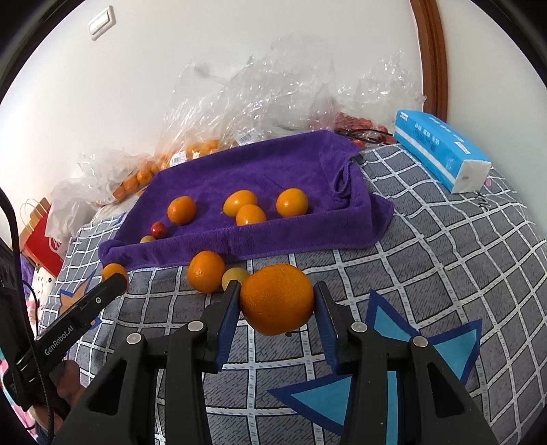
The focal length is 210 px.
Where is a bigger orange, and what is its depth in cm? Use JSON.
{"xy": [277, 298], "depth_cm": 9.8}
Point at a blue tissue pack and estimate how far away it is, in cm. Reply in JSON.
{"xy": [441, 151], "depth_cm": 19.4}
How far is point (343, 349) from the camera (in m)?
0.068
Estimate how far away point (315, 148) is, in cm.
31.6
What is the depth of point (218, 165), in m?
0.347
